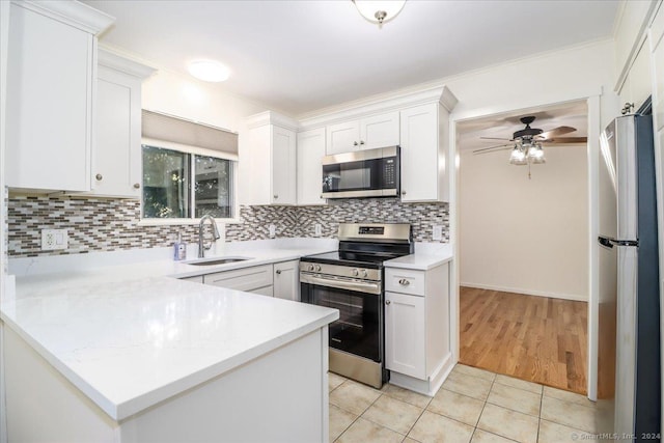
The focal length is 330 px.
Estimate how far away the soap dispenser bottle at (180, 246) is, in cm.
253.7
